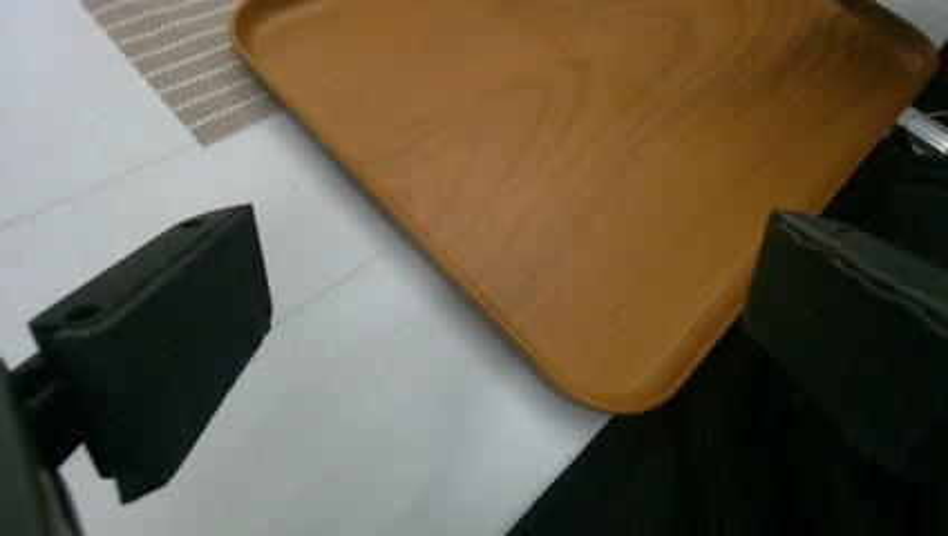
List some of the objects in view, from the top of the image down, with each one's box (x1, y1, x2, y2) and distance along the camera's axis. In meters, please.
1. beige woven placemat: [83, 0, 279, 145]; 0.232 m
2. brown wooden tray: [233, 0, 937, 413]; 0.232 m

